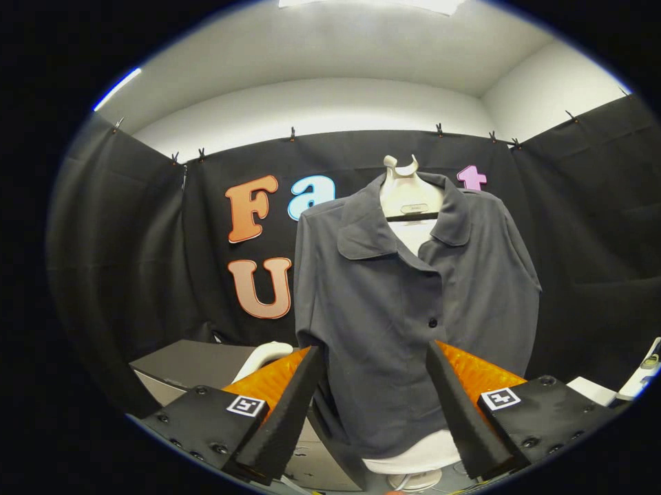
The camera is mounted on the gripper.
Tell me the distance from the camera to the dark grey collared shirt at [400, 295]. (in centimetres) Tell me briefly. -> Depth: 31.9 cm.
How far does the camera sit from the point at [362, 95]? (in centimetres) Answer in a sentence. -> Its depth is about 122.5 cm.
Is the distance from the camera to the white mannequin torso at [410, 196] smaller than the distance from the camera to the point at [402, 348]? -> nope
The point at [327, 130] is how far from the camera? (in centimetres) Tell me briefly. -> Roughly 117.9 cm.
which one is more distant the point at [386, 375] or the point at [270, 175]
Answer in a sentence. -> The point at [270, 175] is the farther one.
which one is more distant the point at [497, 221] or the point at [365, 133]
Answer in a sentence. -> The point at [365, 133] is farther.
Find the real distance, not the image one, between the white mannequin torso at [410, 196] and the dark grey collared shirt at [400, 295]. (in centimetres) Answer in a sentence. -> It comes to 20.2 cm.
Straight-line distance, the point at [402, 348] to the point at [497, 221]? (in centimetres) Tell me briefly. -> About 31.8 cm.
